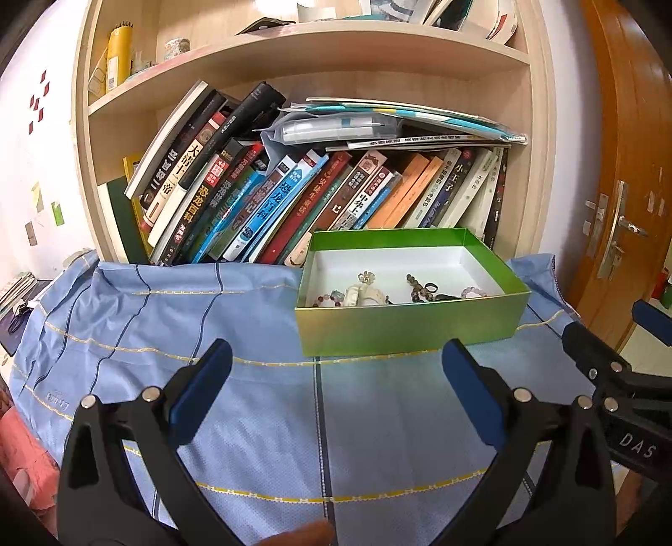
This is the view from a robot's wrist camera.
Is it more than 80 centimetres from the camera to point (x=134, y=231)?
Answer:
No
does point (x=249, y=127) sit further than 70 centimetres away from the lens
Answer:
No
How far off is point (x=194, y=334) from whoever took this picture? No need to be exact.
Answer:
32 centimetres
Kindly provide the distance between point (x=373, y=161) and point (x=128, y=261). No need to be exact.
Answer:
49 centimetres
